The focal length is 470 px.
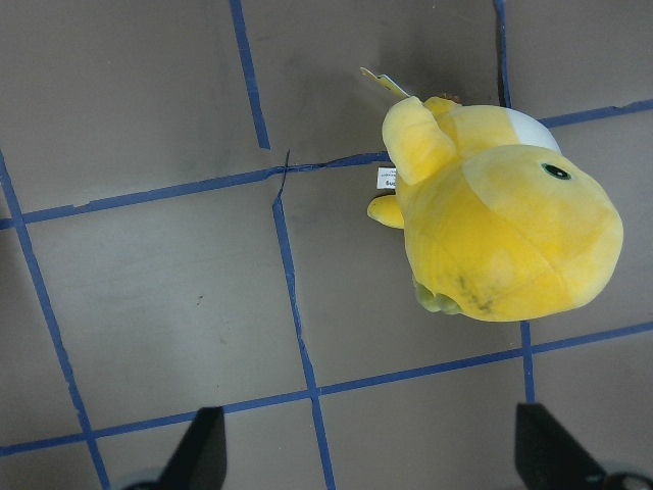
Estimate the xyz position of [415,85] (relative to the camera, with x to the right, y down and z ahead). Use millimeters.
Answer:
(82, -151, 444)

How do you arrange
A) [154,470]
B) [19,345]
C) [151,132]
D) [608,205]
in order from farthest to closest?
1. [154,470]
2. [19,345]
3. [151,132]
4. [608,205]

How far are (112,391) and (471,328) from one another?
382mm

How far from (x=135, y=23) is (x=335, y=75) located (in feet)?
0.60

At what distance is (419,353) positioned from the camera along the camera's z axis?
19.85 inches

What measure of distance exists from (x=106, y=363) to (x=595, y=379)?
0.53 m

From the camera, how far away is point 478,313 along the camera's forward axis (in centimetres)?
28.2

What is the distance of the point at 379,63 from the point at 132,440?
46.0cm

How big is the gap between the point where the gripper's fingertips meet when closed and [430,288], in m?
0.15

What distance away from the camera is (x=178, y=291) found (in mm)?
473

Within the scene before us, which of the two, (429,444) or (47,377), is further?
(429,444)

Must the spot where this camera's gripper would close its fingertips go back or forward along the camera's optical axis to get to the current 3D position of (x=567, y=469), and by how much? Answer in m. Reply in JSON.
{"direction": "back", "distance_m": 0.048}

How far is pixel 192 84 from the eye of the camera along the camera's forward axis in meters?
0.43

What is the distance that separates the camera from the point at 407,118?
1.091ft

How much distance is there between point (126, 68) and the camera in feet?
1.40

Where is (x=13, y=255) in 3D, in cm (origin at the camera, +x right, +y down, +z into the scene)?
(-30.3, 0.9, 45.5)

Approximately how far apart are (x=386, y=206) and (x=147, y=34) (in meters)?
0.27

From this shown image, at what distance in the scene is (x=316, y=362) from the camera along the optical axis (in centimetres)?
49.9

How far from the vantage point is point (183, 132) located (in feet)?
1.45

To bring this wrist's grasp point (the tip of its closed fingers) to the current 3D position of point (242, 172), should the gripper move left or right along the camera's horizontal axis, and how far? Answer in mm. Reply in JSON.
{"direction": "left", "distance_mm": 94}

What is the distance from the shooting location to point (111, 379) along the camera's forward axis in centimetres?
48.9

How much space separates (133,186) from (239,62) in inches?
5.99

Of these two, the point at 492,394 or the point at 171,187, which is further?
the point at 492,394

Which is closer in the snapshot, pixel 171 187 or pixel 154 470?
pixel 171 187

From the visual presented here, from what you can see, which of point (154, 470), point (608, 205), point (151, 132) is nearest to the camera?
point (608, 205)

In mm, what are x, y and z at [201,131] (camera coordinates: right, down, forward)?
(-118, -108, 441)

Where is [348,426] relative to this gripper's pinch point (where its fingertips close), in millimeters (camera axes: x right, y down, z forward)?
(10, 138, 357)
